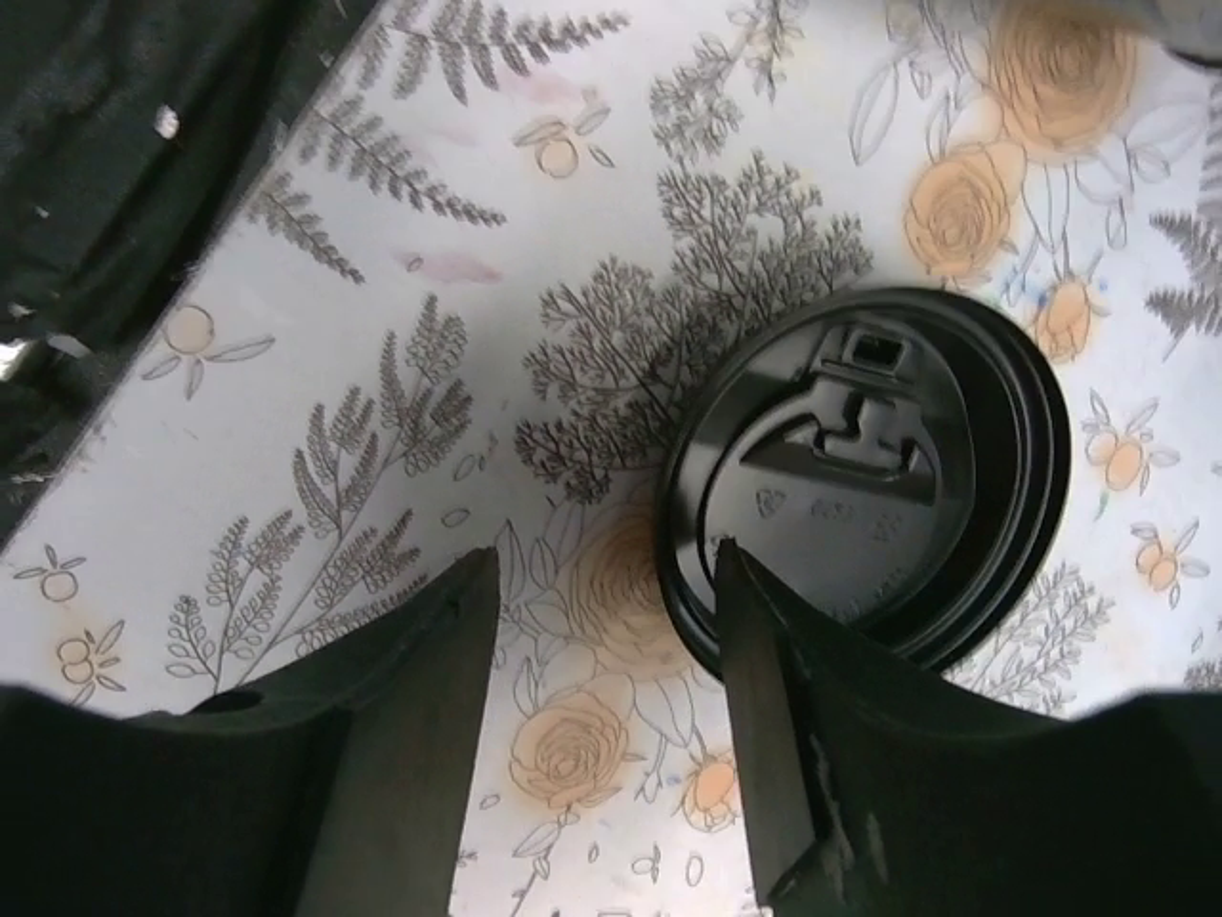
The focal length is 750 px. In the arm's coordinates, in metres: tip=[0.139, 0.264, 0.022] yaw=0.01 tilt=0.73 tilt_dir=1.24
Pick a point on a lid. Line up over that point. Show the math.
Lid: at (875, 444)
Spot straight below the gripper: (591, 549)
Error right in the image ≈ 0.060 m
Error up in the image ≈ 0.020 m
Image right, in the arm's axes = (cos(yaw), sin(yaw)) = (cos(0.01), sin(0.01)) = (1.000, 0.010)
Image up, in the arm's axes = (-sin(yaw), cos(yaw)) = (-0.010, 1.000)
Move = error right × image right + error up × image up = 0.060 × (1.000, 0.010) + 0.020 × (-0.010, 1.000) = (0.060, 0.021) m
Goal = tip + move = (0.139, 0.264) + (0.060, 0.021) = (0.199, 0.285) m
Distance to move = √(0.060² + 0.021²) = 0.064 m
Lined up before moving (within 0.02 m)? 0.064 ≥ 0.02, so no
